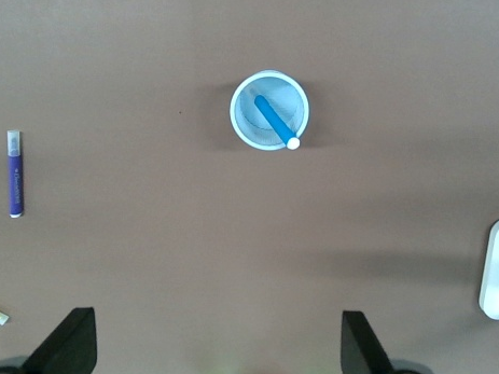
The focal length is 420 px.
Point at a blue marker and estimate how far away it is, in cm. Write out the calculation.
Position in the image: (14, 135)
Edges: (13, 130), (16, 216)
Apparent size = sqrt((16 - 13)^2 + (216 - 130)^2) = 86 px
Real size: about 12.9 cm
Distance = focal length * real size / apparent size = 420 * 12.9 / 86 = 63.0 cm
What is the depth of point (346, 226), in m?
0.61
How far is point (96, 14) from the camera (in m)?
0.54
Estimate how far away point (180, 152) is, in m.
0.59
